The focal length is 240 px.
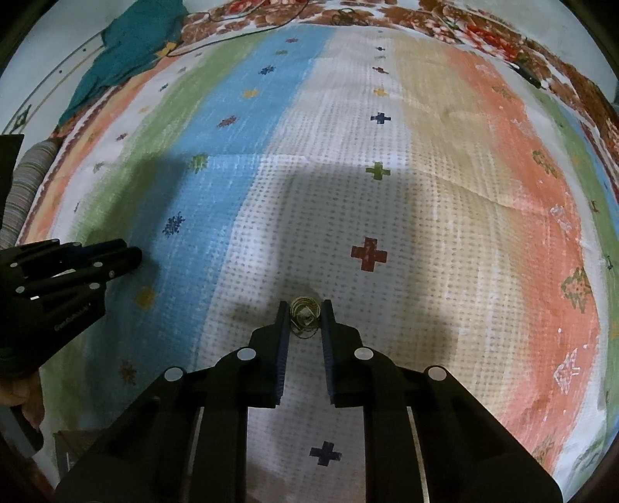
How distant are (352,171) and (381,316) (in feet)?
0.305

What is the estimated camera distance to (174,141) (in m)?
0.197

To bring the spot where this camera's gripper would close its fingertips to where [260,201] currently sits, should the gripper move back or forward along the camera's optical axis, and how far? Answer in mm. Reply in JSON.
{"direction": "forward", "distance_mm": 22}

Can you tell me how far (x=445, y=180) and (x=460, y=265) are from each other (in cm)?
6.2

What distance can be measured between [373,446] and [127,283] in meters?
0.188

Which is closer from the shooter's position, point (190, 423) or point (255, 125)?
point (190, 423)

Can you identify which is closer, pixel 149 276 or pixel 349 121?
pixel 149 276

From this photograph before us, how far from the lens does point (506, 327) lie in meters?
0.102

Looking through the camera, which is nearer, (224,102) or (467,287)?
(467,287)

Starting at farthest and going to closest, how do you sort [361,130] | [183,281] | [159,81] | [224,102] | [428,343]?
1. [159,81]
2. [224,102]
3. [361,130]
4. [183,281]
5. [428,343]

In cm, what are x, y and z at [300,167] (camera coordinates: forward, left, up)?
(15.7, 0.6, 5.9)

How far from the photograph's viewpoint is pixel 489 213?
12.8cm

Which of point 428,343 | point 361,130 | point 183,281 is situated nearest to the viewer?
point 428,343

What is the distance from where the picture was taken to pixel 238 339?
122mm

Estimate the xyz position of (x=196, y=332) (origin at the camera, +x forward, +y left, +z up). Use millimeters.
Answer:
(126, 68, -48)

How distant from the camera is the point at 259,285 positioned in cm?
13.1

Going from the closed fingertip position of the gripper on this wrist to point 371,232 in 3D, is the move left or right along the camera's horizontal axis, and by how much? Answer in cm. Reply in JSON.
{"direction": "right", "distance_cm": 3.5}

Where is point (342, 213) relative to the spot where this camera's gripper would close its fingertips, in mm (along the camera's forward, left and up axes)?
(11, -19, 60)

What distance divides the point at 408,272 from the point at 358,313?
1.40 inches

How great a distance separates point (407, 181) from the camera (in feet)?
0.467

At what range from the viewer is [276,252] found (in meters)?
0.137

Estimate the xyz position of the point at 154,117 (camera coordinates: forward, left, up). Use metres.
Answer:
(0.229, 0.204, 0.180)

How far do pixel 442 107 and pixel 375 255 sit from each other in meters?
0.182

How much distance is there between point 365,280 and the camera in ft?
0.409

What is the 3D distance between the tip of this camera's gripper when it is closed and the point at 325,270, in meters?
0.028

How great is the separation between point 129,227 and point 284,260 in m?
0.148

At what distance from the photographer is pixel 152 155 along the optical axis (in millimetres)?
196
